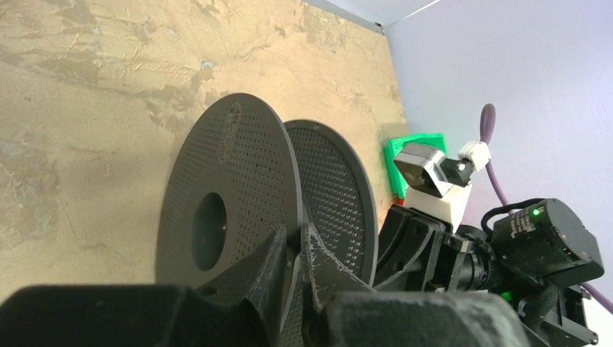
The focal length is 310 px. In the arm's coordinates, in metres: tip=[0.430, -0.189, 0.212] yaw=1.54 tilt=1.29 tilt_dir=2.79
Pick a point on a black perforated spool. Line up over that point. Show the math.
Black perforated spool: pixel (235, 169)
Spot straight below the gripper: (233, 237)
Offset right in the image ≈ 0.001 m
Offset up in the image ≈ 0.044 m
Image right, in the arm's axes = (cos(yaw), sin(yaw)) = (cos(1.54), sin(1.54)) = (0.031, 1.000)
Image up, in the arm's axes = (-sin(yaw), cos(yaw)) = (-1.000, 0.031)
Move = offset right × image right + offset up × image up = 0.001 × (0.031, 1.000) + 0.044 × (-1.000, 0.031) = (-0.044, 0.002) m
New position = tip + move = (0.430, -0.189) + (-0.044, 0.002) = (0.386, -0.187) m
Distance to move = √((-0.044)² + 0.002²) = 0.044 m
Lined up already (within 0.02 m)? 0.044 ≥ 0.02, so no
